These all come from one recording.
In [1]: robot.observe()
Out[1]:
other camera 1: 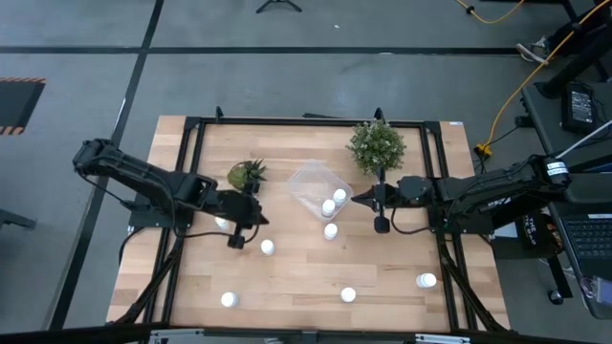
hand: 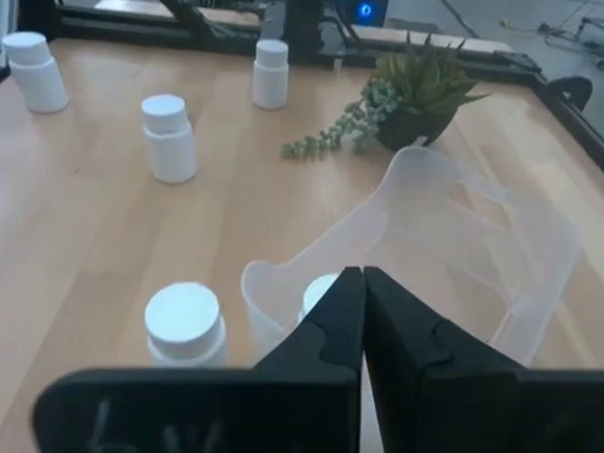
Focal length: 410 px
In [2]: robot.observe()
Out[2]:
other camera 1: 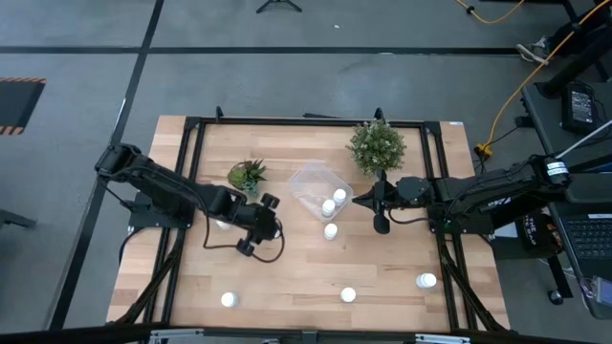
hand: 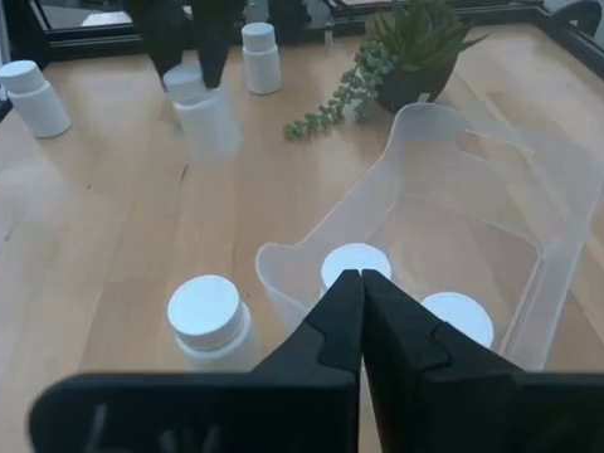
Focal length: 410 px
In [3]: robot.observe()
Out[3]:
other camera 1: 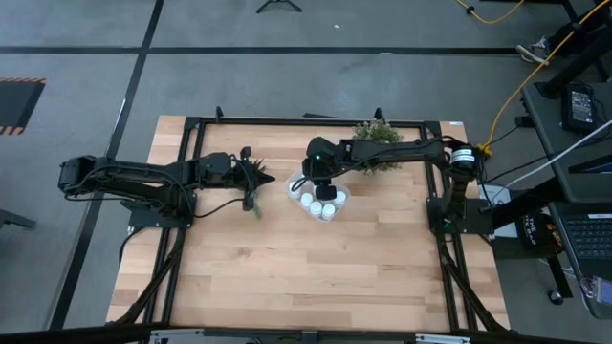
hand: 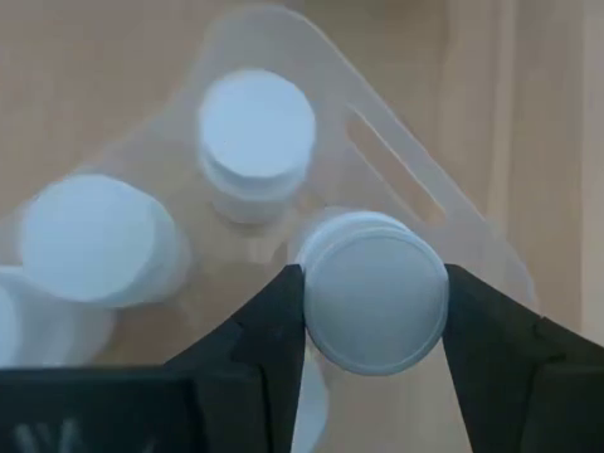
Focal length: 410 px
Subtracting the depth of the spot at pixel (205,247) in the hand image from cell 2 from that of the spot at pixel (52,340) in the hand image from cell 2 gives -4.8 cm.
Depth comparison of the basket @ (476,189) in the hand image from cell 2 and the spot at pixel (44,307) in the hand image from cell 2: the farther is the basket @ (476,189) in the hand image from cell 2.
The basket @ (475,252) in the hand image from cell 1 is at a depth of 35.2 cm.
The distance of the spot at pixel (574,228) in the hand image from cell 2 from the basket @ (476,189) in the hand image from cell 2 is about 8.2 cm.
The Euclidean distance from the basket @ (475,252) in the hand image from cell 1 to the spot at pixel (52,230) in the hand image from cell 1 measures 34.8 cm.
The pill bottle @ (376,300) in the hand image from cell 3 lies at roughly 9.9 cm from the camera.
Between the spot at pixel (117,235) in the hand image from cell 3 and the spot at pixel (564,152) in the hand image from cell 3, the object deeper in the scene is the spot at pixel (564,152) in the hand image from cell 3.
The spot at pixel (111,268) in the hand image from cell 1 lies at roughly 30.7 cm from the camera.
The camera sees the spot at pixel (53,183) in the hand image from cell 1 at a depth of 37.1 cm.
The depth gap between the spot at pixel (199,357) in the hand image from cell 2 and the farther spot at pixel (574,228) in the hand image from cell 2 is 9.9 cm.
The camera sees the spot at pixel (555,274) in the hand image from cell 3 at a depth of 21.6 cm.
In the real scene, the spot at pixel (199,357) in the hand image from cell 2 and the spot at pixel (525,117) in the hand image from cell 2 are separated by 40.2 cm, point to point.
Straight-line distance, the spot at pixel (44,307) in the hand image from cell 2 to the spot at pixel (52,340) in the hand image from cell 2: 3.1 cm.
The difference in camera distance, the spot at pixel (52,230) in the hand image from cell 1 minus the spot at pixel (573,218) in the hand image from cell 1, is -6.8 cm.
